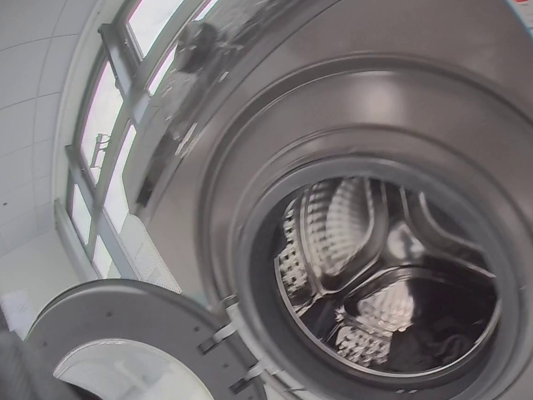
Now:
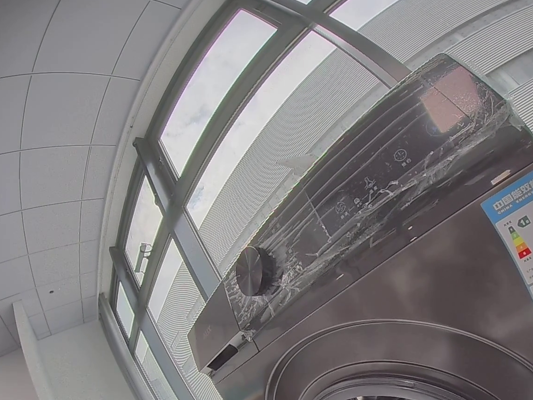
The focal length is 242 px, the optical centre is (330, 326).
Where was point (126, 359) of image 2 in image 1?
[84, 267]
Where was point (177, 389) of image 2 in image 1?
hidden
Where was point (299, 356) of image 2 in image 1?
[233, 143]
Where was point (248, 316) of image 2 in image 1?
[178, 104]
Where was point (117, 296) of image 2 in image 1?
[73, 200]
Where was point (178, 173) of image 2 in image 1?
[143, 53]
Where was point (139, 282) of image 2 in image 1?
[95, 180]
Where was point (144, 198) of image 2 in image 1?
[104, 87]
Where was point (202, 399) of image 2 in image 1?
hidden
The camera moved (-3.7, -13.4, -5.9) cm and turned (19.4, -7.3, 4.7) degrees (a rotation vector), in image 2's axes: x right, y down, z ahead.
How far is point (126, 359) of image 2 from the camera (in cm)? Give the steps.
Match in image 1: (84, 267)
Lens distortion: too large to triangulate
Depth ≈ 286.2 cm
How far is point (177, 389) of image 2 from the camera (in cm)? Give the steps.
Match in image 1: hidden, so can't triangulate
Depth ≈ 237.7 cm
